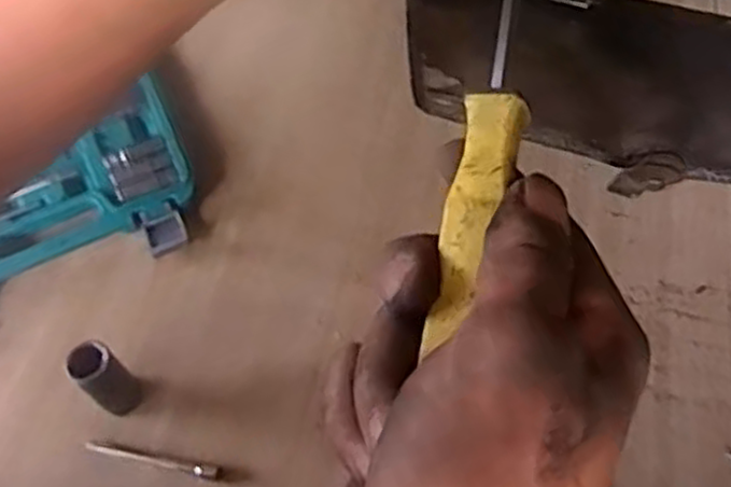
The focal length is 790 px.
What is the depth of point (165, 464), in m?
0.564
